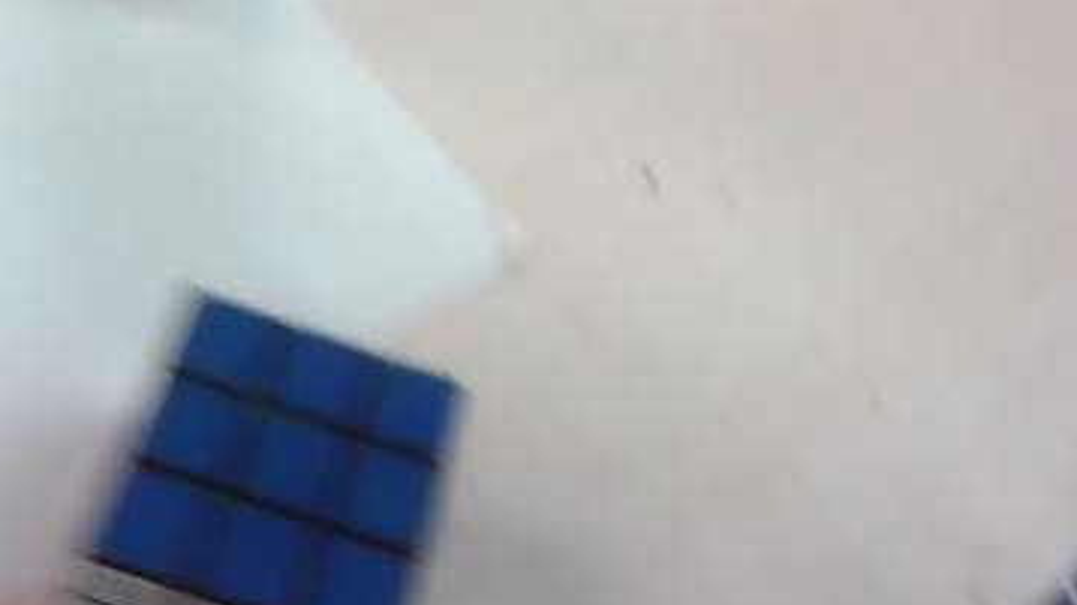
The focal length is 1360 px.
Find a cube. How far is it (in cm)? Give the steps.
Pixel: (257, 549)
Opposite edges: (126, 470), (412, 571)
Apparent size = sqrt((412 - 126)^2 + (571 - 470)^2) = 303 px
Actual size ≈ 5.3 cm
Depth = focal length * actual size / apparent size = 1360 * 5.3 / 303 = 23.8 cm
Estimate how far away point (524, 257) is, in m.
0.359
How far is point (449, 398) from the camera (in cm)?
26.0
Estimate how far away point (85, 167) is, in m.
0.339
